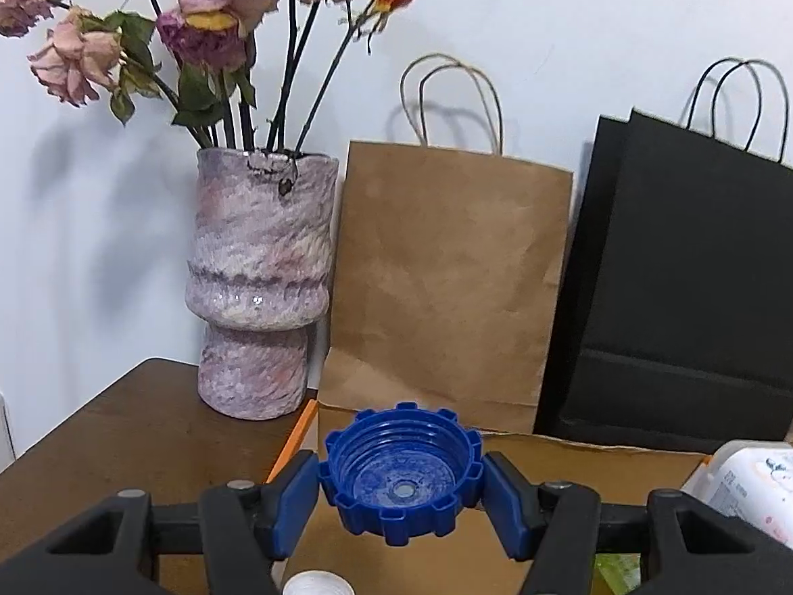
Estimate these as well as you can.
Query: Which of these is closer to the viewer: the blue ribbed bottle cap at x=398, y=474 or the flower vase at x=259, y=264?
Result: The blue ribbed bottle cap.
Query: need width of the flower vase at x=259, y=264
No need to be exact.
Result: 13 cm.
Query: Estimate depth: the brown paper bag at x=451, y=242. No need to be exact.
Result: 43 cm.
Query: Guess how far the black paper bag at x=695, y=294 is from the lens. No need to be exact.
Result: 37 cm.
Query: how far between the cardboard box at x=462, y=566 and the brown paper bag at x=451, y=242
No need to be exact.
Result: 26 cm.
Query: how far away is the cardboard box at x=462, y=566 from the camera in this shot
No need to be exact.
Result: 32 cm.
